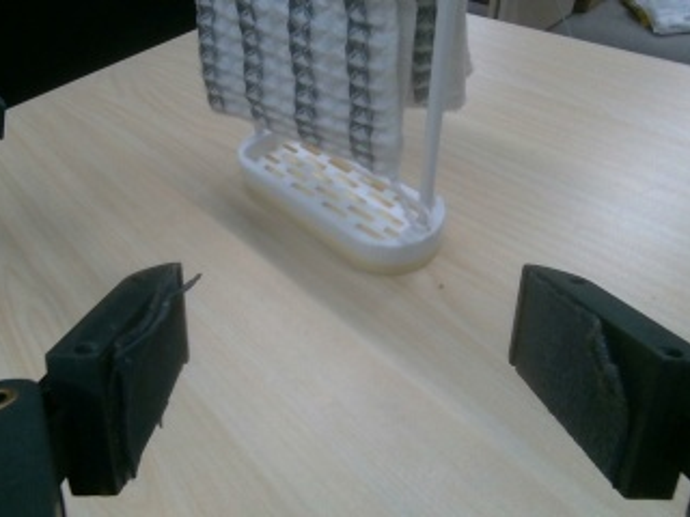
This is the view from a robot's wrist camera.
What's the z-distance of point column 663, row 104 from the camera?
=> Around 39.1 centimetres.
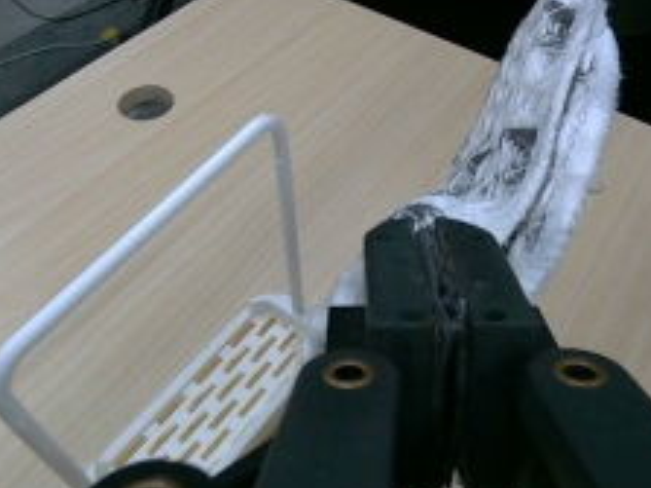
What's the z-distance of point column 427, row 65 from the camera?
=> Around 60.6 centimetres.
